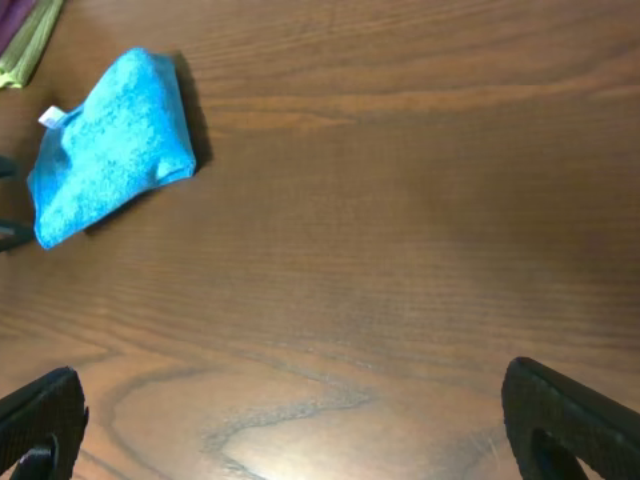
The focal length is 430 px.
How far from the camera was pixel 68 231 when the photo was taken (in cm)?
33.2

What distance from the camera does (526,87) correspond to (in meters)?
0.274

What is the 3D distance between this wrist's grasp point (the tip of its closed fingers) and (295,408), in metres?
0.178

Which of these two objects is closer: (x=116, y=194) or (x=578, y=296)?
(x=578, y=296)

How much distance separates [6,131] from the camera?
466 mm

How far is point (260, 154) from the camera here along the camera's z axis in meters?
0.328

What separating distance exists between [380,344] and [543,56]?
0.203 meters

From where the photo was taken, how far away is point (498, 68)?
0.284 m

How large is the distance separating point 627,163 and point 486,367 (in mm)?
132

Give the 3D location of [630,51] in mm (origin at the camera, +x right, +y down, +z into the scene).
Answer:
(176, -108, 260)

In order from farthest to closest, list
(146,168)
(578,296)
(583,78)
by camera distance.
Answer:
(146,168) → (583,78) → (578,296)

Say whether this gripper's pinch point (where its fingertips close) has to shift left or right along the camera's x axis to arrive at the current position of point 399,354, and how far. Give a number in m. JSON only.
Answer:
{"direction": "right", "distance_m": 0.053}

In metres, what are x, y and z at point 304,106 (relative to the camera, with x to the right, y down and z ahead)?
(-0.012, -0.102, 0.328)

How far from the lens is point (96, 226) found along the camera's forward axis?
14.42 inches

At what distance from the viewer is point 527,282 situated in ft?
0.789

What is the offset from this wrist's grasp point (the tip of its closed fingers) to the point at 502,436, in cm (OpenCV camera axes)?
(9.8, 6.3, 12.7)

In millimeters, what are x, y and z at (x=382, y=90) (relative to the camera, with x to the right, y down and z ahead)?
(43, -106, 309)

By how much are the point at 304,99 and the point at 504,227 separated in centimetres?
17.1

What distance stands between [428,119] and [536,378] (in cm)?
23.1

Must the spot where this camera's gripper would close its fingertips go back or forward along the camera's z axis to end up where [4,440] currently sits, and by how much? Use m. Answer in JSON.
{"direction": "back", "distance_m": 0.029}

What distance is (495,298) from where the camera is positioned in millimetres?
243

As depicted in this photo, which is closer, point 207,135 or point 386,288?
point 386,288

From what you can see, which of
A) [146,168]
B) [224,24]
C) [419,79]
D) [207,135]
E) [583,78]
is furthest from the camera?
[224,24]

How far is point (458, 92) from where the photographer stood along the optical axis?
28.8cm

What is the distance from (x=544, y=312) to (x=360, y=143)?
15.2 cm

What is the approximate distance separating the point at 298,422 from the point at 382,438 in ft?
0.164

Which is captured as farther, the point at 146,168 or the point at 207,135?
the point at 207,135
